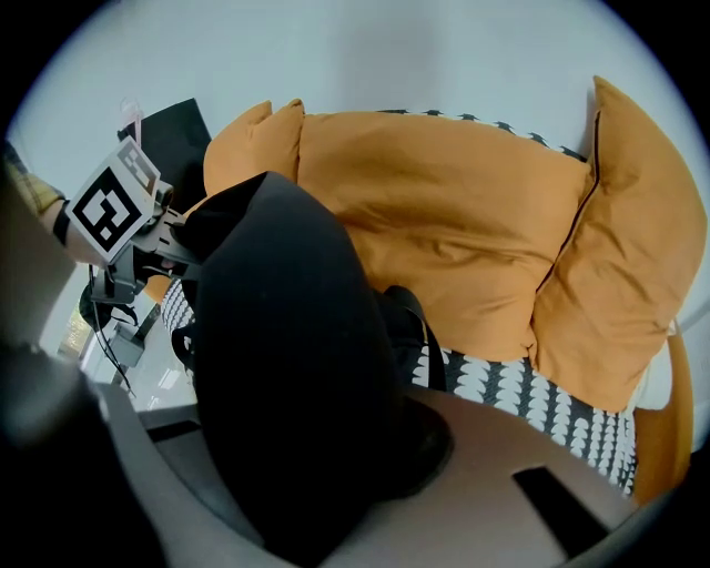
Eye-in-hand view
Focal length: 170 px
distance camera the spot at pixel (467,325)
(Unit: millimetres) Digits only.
189
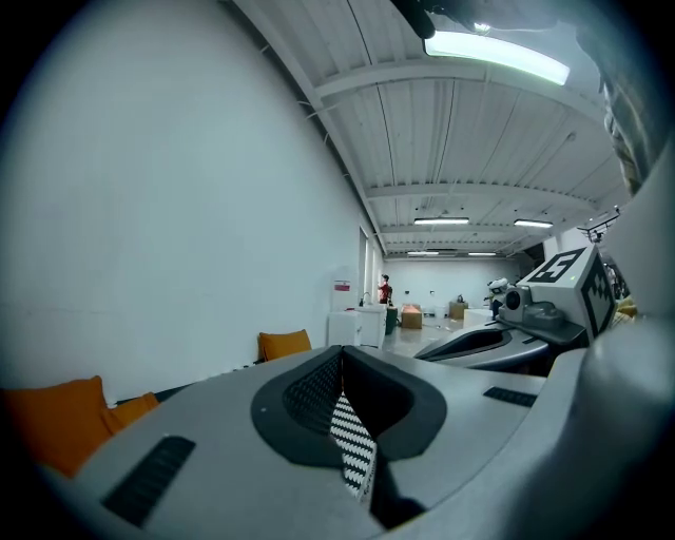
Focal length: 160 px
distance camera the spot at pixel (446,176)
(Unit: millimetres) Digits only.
1963
